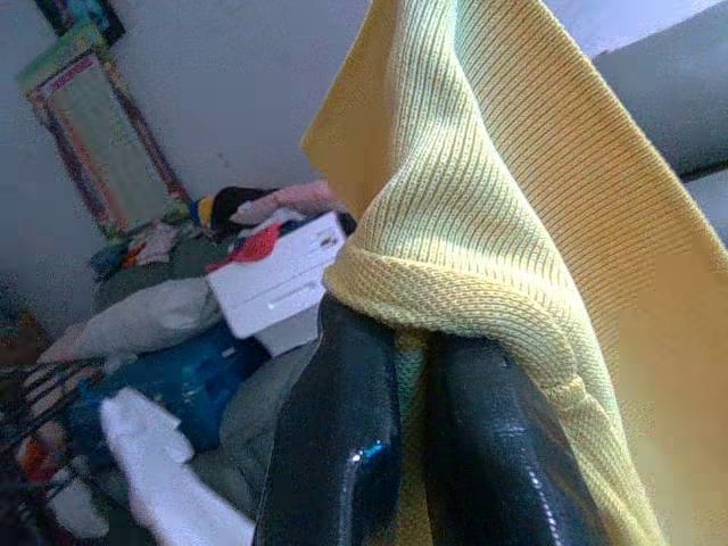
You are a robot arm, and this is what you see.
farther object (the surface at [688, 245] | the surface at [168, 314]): the surface at [168, 314]
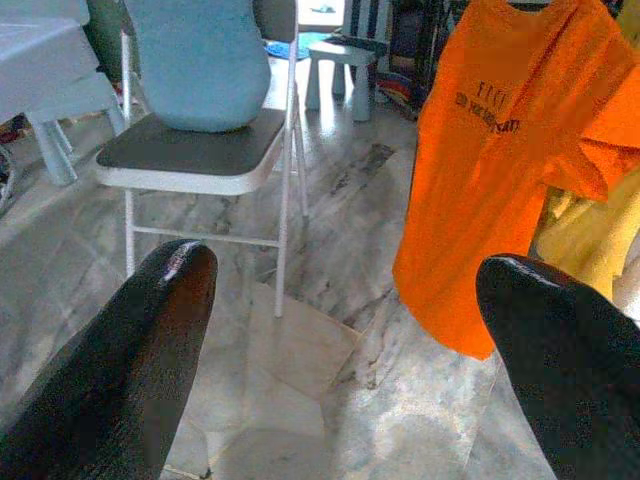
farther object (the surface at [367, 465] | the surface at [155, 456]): the surface at [367, 465]
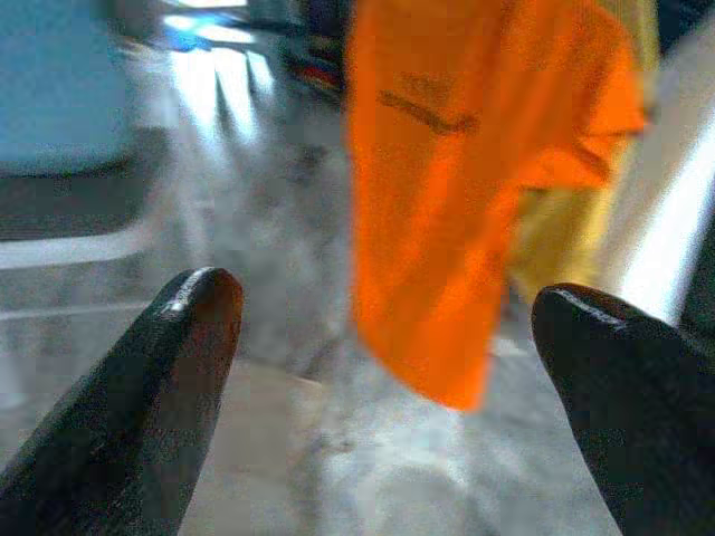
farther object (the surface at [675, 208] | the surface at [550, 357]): the surface at [675, 208]
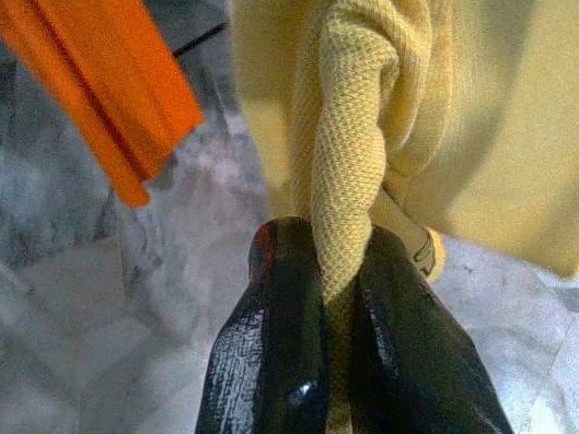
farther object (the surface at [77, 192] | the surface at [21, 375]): the surface at [77, 192]
